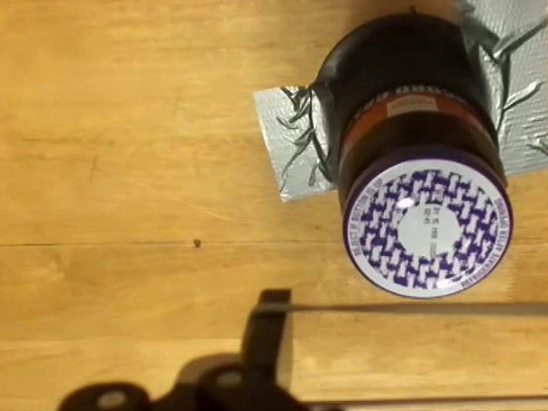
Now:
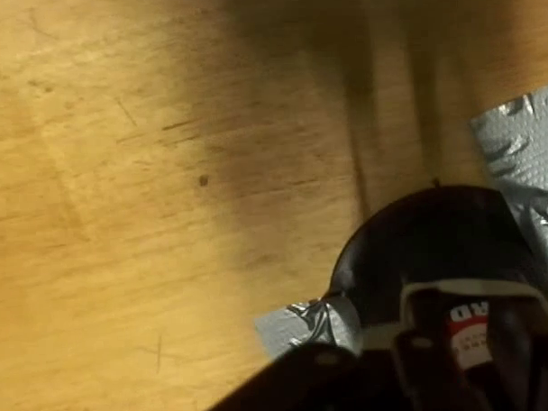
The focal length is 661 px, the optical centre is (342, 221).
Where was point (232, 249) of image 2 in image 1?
[247, 31]
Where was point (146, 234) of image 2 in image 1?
[184, 4]
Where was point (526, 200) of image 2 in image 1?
[478, 38]
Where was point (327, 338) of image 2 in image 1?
[307, 119]
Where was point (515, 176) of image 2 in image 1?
[473, 17]
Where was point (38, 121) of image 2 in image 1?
out of view
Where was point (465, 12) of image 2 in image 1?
out of view
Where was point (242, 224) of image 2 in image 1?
[260, 12]
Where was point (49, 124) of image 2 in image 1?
out of view
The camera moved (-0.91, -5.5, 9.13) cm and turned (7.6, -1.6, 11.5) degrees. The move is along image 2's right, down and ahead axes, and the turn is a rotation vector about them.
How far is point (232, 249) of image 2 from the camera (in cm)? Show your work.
Same point in image 1: (247, 31)
Lens distortion: small
With the camera's turn undone = (247, 31) rotated by (-7.6, 1.6, -11.5) degrees = (242, 143)
Shift in y = 143 − 249 = -106 px
Pixels from centre = 143 − 221 = -78 px
Depth = (focal length × move down − pixels from centre × move ahead) / shift = (661 × (-5.5) − (-78) × 9.13) / (-106) = (-3635.5 − (-712.14)) / (-106) = -2923.36 / (-106) = 27.6 cm
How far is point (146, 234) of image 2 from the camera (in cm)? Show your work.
Same point in image 1: (184, 4)
Lens distortion: small
With the camera's turn undone = (184, 4) rotated by (-7.6, 1.6, -11.5) degrees = (178, 130)
Shift in y = 130 − 234 = -104 px
Pixels from centre = 130 − 221 = -91 px
Depth = (focal length × move down − pixels from centre × move ahead) / shift = (661 × (-5.5) − (-91) × 9.13) / (-104) = (-3635.5 − (-830.83)) / (-104) = -2804.67 / (-104) = 27.0 cm
